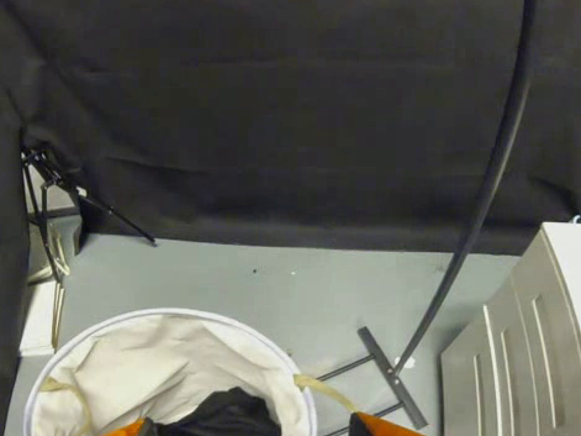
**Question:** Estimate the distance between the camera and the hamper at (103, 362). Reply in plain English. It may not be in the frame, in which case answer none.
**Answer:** About 58.6 centimeters.

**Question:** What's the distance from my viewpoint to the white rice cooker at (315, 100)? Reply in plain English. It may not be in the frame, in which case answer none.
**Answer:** none

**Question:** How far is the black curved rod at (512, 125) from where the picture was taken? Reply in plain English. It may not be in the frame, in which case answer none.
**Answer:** Around 32.1 centimeters.

